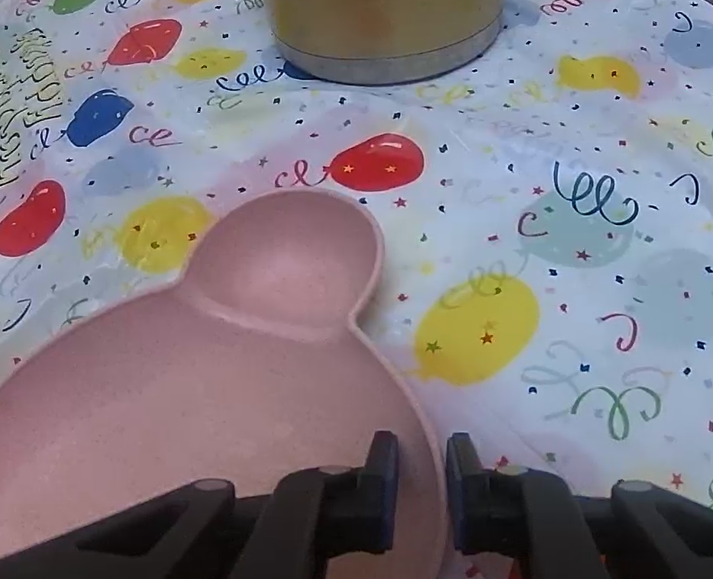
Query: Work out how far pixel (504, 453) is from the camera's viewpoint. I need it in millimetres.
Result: Maybe 163 millimetres.
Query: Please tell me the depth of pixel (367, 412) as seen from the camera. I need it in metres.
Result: 0.158 metres, roughly.
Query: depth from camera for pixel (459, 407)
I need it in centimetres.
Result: Pixel (459, 407) sits about 17.7 centimetres away.
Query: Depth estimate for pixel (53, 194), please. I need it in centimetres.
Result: Roughly 25.9 centimetres from the viewpoint.
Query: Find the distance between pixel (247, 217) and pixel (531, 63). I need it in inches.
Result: Estimated: 7.1 inches.
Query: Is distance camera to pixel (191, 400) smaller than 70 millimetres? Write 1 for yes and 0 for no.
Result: 0
